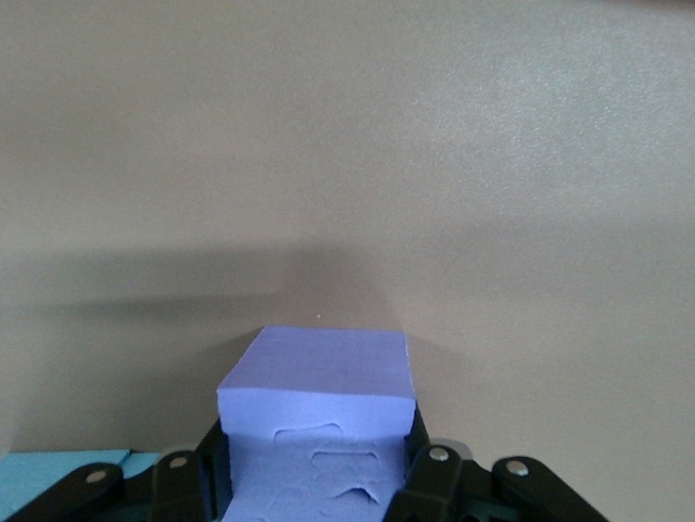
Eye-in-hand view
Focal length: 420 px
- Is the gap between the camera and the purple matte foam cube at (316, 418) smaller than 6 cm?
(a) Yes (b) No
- b
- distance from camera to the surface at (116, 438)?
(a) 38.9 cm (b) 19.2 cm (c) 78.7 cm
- b
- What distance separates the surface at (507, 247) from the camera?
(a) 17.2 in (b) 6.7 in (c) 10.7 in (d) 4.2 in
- b
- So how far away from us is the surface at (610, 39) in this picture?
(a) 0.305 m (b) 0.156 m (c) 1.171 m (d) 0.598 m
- b
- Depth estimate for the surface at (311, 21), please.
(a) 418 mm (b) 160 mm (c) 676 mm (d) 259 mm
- b
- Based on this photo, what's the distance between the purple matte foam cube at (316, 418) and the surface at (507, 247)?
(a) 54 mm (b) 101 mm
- b
